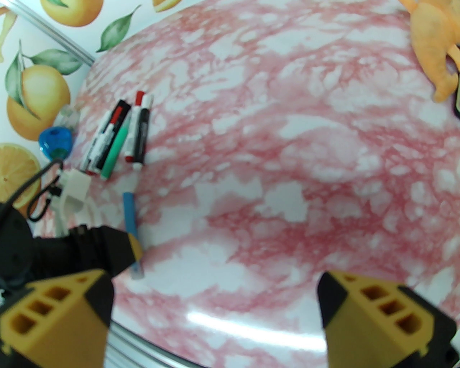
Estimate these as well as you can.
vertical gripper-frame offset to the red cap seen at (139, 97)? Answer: up: 21 mm
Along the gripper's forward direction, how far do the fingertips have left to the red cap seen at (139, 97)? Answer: around 366 mm
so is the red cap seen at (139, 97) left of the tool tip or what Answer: yes
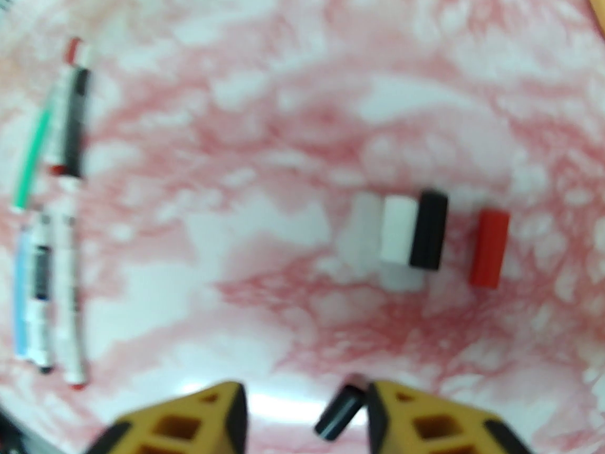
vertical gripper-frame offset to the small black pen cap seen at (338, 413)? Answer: down: 69 mm
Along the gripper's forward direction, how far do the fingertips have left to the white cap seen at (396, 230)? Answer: around 87 mm
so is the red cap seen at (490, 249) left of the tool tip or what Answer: no
